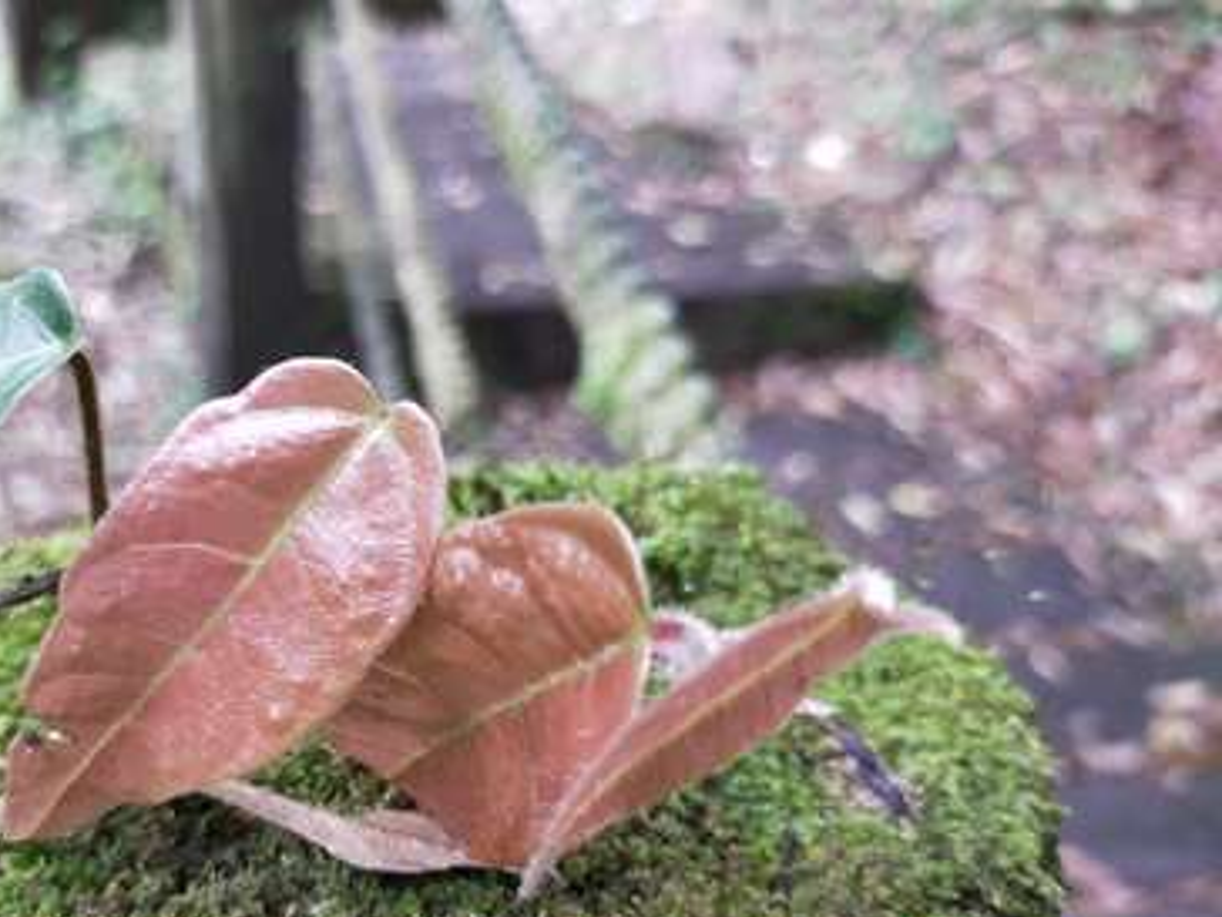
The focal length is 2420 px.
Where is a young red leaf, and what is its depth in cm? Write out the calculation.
Location: (229, 596)
Edge pixels: (15, 838), (401, 404)
Size in the image = sqrt((401 - 15)^2 + (838 - 404)^2) = 581 px
Real size ≈ 7.1 cm
Distance from the camera = focal length * real size / size in the image = 2420 * 7.1 / 581 = 29.6 cm
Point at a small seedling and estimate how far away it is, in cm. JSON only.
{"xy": [337, 619], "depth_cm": 29.2}
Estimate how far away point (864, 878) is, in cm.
32.1
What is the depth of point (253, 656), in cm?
29.3
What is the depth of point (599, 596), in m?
0.305
